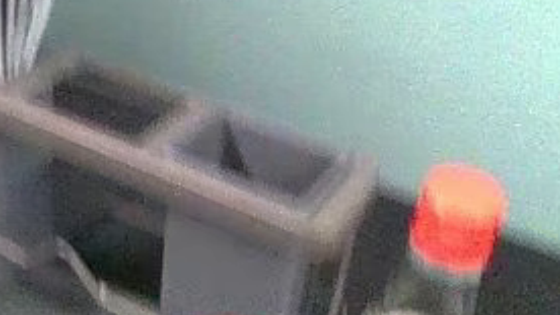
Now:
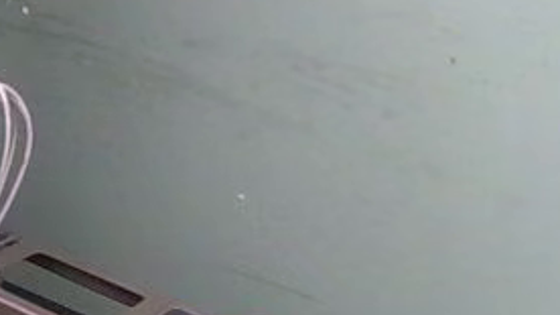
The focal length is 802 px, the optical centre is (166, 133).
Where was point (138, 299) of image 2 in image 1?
[186, 111]
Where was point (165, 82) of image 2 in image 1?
out of view
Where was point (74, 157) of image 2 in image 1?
out of view
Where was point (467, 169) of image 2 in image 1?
out of view
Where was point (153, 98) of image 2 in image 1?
out of view
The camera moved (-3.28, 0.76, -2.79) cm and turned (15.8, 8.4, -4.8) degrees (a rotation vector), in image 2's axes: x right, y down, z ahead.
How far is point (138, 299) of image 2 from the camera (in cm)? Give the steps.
In image 1: (186, 111)
Lens distortion: small
Corrected for the turn = (186, 111) rotated by (-15.8, -8.4, 4.8) degrees = (58, 334)
Parallax in x = 58 − 138 = -80 px
Pixels from centre = 58 − 166 = -108 px
Depth = (focal length × move right − pixels from centre × move ahead) / parallax = (802 × (-3.28) − (-108) × (-2.79)) / (-80) = (-2630.56 − 301.32) / (-80) = -2931.88 / (-80) = 36.6 cm
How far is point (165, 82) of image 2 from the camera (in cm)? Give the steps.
In image 1: out of view, so can't triangulate
Depth ≈ 93.2 cm
